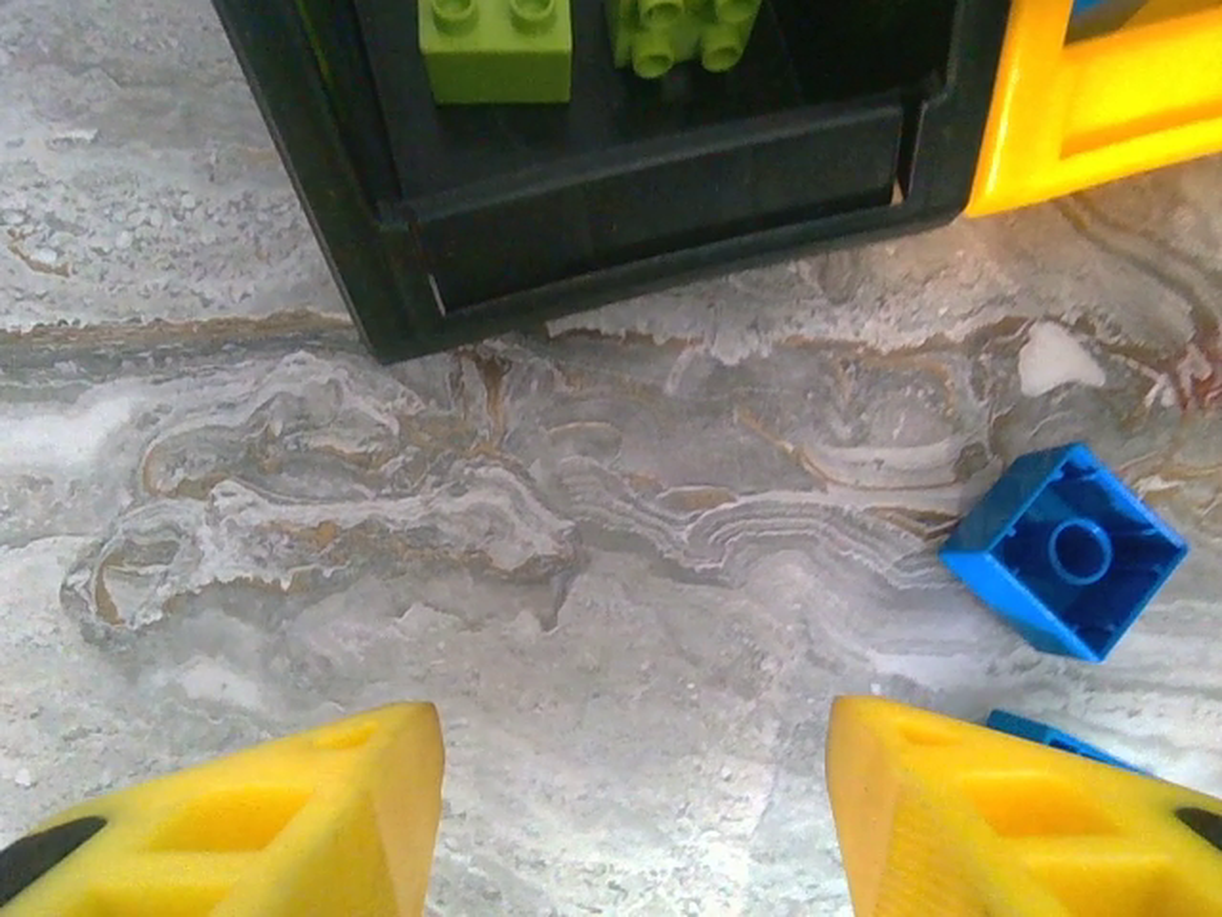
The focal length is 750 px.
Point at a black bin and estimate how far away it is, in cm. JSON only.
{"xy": [650, 191], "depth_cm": 13.2}
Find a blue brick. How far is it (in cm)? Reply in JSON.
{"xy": [1064, 551], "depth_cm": 15.5}
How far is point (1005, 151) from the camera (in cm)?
14.0
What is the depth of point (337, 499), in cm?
16.1
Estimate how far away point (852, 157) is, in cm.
13.7
